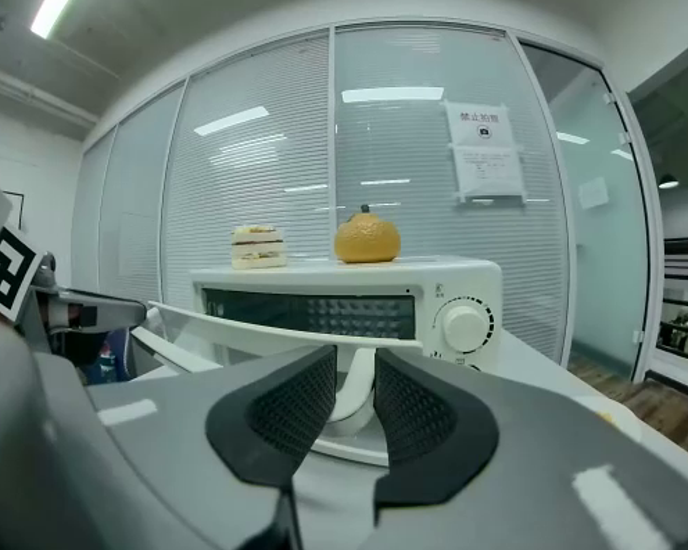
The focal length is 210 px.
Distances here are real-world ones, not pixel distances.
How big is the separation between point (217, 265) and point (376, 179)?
0.855 meters

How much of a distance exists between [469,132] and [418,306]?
928mm

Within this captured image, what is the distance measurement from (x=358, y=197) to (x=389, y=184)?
136 millimetres

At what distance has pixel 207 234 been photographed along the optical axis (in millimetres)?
953

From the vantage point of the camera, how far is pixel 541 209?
2.172ft

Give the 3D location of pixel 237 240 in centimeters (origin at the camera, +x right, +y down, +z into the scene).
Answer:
(-16.3, -5.0, 30.0)

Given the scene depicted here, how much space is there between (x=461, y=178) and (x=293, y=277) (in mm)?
821

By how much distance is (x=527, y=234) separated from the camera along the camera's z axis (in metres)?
0.692

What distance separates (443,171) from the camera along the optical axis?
0.732 metres

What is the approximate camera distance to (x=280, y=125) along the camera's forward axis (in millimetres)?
830

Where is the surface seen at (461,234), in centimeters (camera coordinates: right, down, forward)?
(47.0, -15.4, 75.1)

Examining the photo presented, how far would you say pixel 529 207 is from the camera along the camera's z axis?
675 millimetres

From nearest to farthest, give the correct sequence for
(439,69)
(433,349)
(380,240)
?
(433,349) → (380,240) → (439,69)

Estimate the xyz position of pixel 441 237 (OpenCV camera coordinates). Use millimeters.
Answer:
(389, -144, 768)

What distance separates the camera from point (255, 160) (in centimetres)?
86.8

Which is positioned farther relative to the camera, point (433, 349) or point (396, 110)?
point (396, 110)

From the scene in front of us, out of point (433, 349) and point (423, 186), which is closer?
point (433, 349)

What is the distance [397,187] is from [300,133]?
516mm

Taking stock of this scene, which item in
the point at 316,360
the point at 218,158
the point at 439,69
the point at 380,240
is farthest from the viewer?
the point at 218,158

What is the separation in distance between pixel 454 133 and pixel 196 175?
4.324 feet

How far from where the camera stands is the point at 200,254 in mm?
972

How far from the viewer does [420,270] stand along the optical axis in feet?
0.575

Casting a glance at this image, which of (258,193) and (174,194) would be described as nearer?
(258,193)
